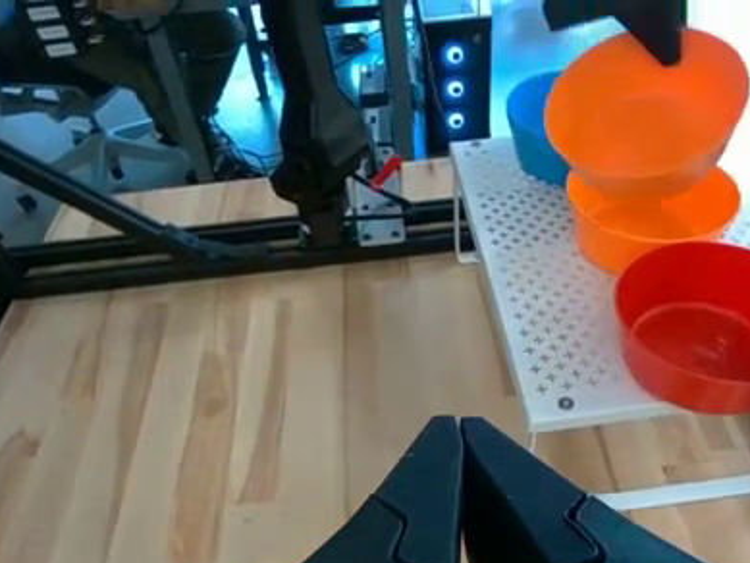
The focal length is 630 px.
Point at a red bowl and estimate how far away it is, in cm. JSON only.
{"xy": [720, 311], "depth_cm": 41.3}
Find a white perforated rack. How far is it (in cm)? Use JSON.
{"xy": [554, 309], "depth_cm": 43.5}
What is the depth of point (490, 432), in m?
0.099
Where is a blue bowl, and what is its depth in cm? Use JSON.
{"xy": [523, 112], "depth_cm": 54.4}
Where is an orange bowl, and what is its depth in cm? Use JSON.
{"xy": [642, 116], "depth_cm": 42.0}
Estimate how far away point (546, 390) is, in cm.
39.0
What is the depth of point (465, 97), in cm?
222.0
